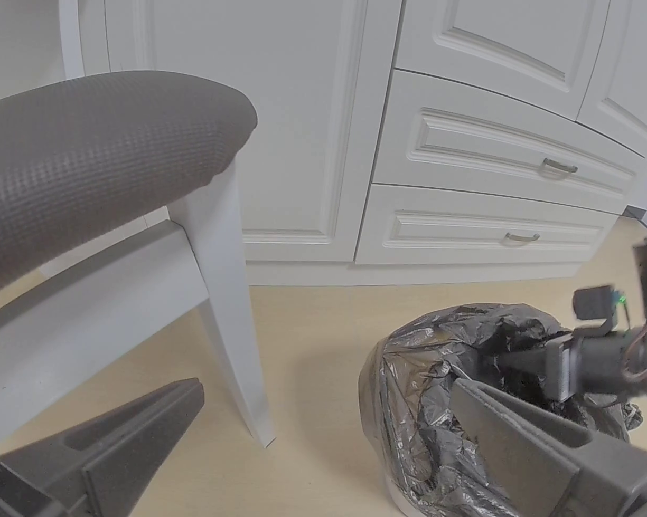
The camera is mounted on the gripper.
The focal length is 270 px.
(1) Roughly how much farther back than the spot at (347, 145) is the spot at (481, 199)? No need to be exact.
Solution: 8 centimeters
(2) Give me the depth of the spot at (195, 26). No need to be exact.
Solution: 26 centimeters
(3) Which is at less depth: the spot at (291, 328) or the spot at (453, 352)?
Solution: the spot at (453, 352)
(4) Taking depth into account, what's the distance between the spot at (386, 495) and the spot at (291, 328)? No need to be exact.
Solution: 33 centimeters
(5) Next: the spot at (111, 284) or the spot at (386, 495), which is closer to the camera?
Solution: the spot at (111, 284)
